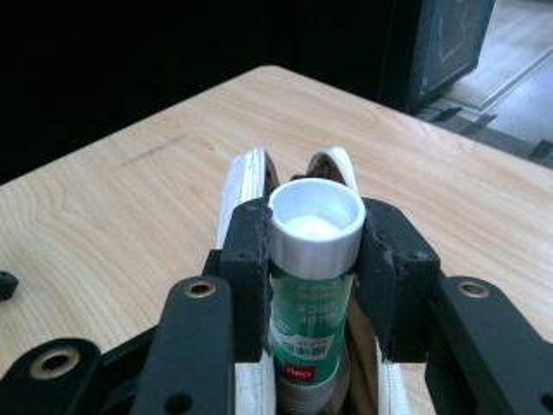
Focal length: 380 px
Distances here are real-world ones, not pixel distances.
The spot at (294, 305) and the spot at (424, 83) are 1582 millimetres apart.
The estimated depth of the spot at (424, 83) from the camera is 1477 millimetres.
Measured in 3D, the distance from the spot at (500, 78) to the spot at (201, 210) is 1898 millimetres.
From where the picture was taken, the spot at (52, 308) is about 287 millimetres away.
